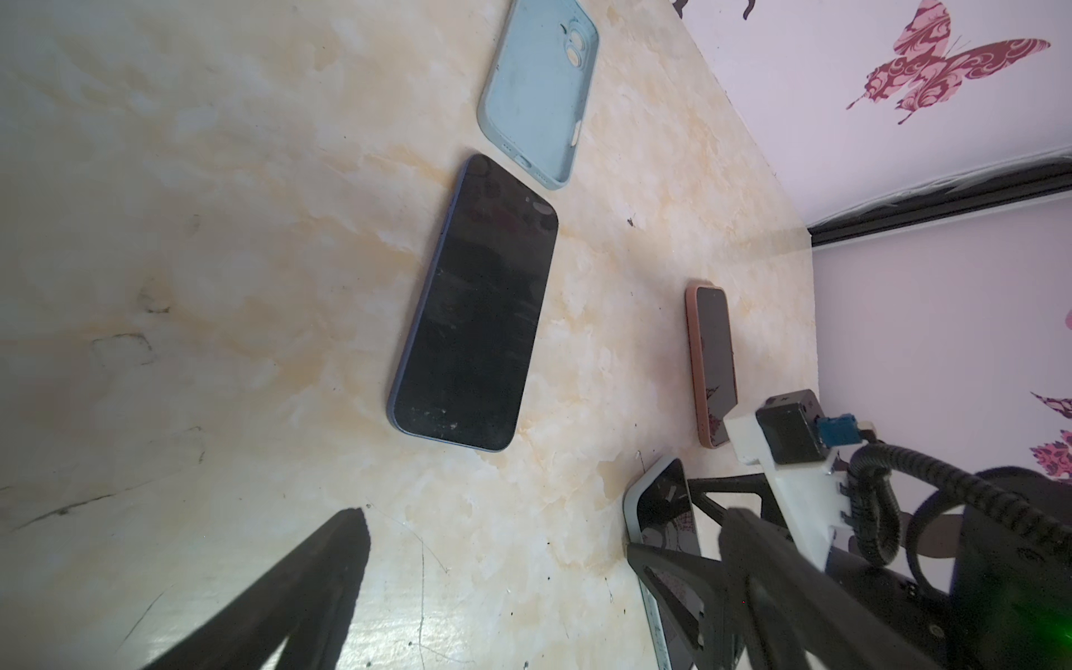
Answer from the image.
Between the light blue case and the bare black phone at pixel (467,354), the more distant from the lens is the light blue case.
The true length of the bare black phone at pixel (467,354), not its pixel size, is 0.146 m.
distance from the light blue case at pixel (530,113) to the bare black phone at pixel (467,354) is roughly 0.162 m
